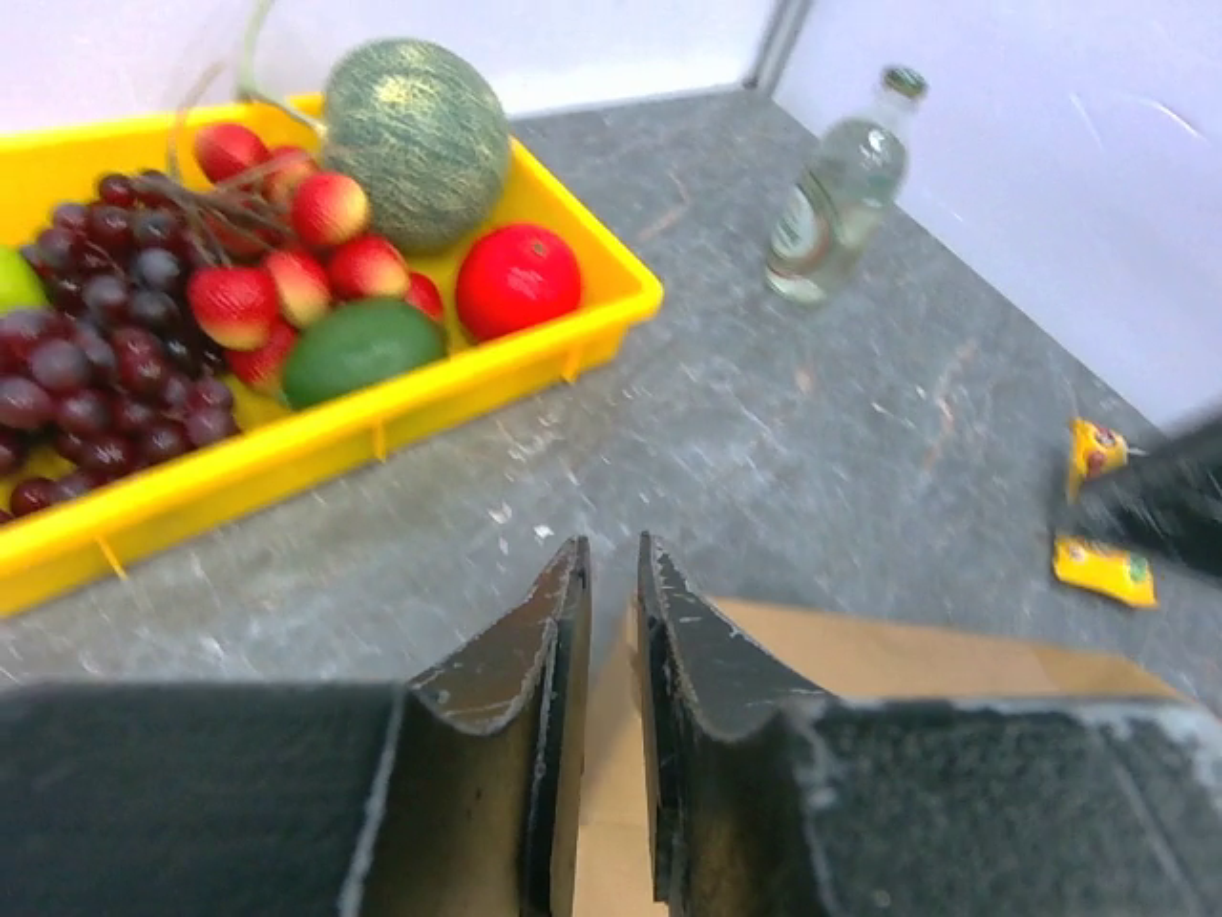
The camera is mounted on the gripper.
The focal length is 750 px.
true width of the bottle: 63 mm
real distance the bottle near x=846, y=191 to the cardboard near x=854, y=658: 332 mm
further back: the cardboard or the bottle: the bottle
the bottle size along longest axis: 168 mm
